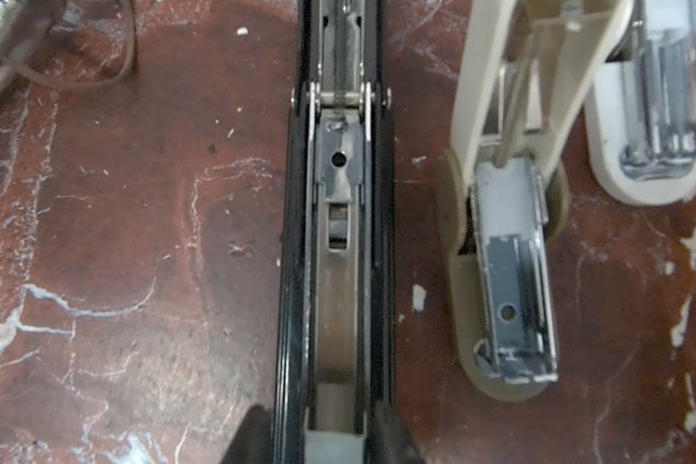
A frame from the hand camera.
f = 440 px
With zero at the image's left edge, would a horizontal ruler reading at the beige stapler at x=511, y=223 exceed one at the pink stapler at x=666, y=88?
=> No.
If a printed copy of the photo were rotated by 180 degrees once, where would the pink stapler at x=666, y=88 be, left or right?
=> Left.
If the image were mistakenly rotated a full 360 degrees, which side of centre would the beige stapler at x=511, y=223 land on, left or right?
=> Right.
